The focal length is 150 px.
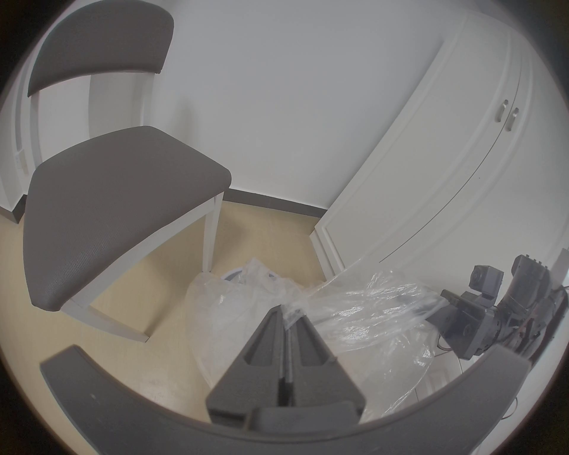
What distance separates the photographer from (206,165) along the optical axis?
0.282 meters

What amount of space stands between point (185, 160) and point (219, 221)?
1.738ft

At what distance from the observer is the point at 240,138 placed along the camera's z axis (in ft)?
2.081

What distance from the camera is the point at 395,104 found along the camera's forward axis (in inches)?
22.88

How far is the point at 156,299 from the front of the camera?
0.401 metres

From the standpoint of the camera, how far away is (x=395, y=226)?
1.614 ft

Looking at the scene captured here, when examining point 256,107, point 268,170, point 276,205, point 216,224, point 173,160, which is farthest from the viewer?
point 276,205

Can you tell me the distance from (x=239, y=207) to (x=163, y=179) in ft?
2.269

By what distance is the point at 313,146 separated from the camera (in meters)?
0.745

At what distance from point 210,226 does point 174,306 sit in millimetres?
331

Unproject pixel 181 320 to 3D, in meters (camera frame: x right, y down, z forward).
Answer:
(-0.343, 0.310, 0.400)

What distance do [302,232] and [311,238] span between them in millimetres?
71

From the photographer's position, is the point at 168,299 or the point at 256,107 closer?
the point at 168,299

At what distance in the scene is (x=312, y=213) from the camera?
1143 millimetres

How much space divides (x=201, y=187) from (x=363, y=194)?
64.5cm

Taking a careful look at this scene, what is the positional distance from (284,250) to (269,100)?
2.386 feet

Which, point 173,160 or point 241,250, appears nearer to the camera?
point 173,160

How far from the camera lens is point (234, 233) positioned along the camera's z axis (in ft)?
2.463

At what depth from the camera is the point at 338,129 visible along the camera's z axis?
0.687 m

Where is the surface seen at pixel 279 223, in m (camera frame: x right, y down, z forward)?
(-0.029, -0.027, 0.952)

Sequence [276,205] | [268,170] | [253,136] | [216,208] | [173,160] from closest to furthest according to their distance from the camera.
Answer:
[173,160] → [216,208] → [253,136] → [268,170] → [276,205]

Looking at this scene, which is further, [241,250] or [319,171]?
[319,171]

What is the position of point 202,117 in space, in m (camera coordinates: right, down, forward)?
(-0.349, -0.471, 0.517)
